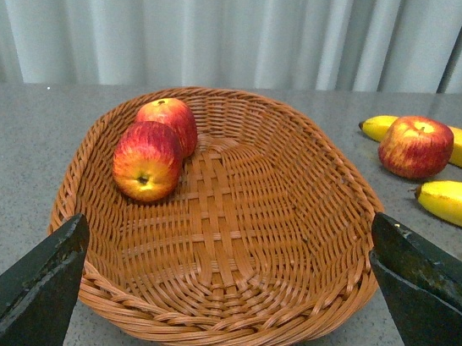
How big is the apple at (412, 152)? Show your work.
Real size ≈ 6.9 cm
Endpoints: (405, 176), (425, 118)
Size in the image = √((425 − 405)² + (176 − 118)²) = 61 px
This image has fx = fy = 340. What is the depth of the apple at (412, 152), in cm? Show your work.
Distance from the camera = focal length × real size ÷ size in the image = 340 × 6.9 ÷ 61 = 38.5 cm
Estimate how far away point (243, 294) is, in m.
0.238
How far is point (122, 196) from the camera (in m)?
0.326
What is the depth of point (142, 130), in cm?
30.7
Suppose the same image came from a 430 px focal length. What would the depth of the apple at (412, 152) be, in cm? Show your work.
Distance from the camera = focal length × real size ÷ size in the image = 430 × 6.9 ÷ 61 = 48.6 cm
